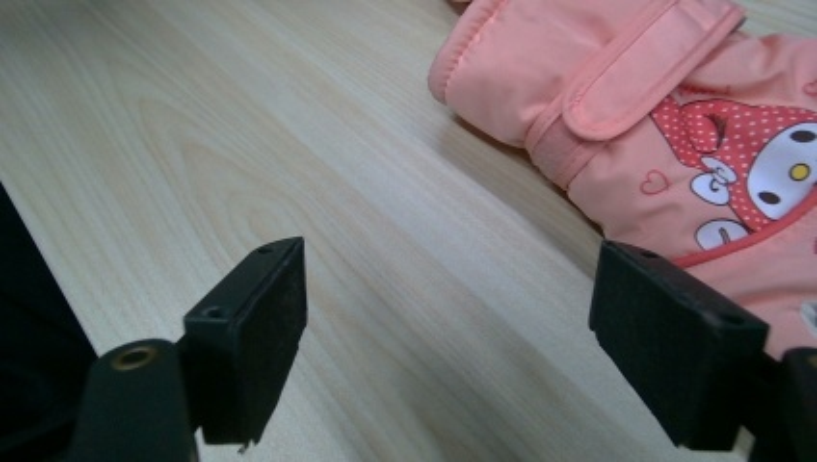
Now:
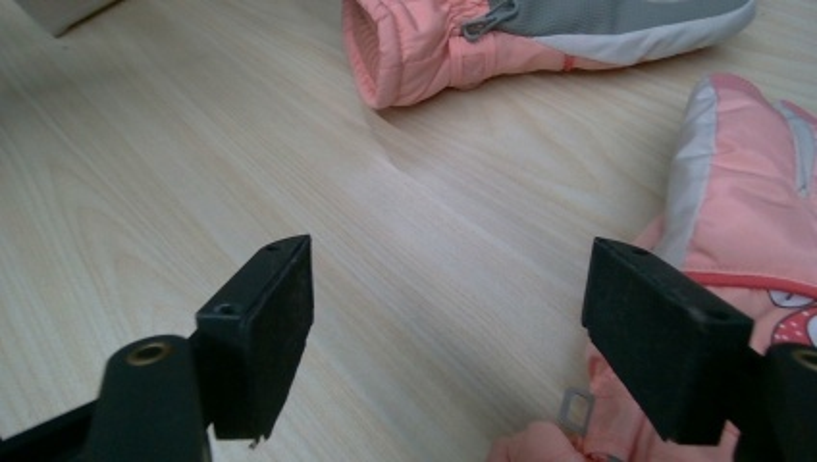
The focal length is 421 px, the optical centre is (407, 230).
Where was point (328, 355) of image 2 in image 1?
[423, 241]
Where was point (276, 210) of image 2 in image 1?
[355, 103]
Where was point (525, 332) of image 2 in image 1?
hidden
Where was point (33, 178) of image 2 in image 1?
[89, 71]
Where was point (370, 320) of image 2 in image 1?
[467, 208]
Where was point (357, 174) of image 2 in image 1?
hidden
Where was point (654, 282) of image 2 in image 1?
on the gripper
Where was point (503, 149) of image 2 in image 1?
hidden
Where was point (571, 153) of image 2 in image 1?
hidden
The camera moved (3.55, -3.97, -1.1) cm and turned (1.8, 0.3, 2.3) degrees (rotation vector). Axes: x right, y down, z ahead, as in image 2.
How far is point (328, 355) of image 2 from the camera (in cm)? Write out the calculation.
In image 1: (423, 241)
Lens distortion: small
Without the rotation = (423, 241) rotated by (-1.8, -0.3, -2.3) degrees = (422, 254)
Disparity in y = 254 - 355 = -101 px
Pixels from centre = 254 - 230 = 24 px
Depth = (focal length * move down - pixels from centre * move ahead) / disparity = (421 * (-3.97) - 24 * (-1.1)) / (-101) = (-1671.37 - (-26.4)) / (-101) = -1644.97 / (-101) = 16.3 cm
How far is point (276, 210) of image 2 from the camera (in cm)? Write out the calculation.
In image 1: (355, 103)
Lens distortion: small
Without the rotation = (355, 103) rotated by (-1.8, -0.3, -2.3) degrees = (348, 119)
Disparity in y = 119 - 210 = -91 px
Pixels from centre = 119 - 230 = -111 px
Depth = (focal length * move down - pixels from centre * move ahead) / disparity = (421 * (-3.97) - (-111) * (-1.1)) / (-91) = (-1671.37 - 122.1) / (-91) = -1793.47 / (-91) = 19.7 cm
